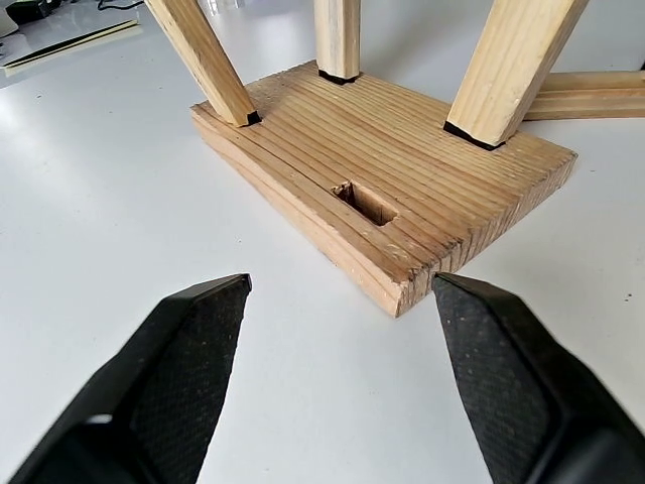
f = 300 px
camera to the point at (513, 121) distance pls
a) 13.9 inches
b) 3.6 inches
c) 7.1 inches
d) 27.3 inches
c
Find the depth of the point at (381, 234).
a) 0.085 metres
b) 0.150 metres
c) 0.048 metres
b
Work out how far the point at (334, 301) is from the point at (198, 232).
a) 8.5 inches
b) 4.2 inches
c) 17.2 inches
b
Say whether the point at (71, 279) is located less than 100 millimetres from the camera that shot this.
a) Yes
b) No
b
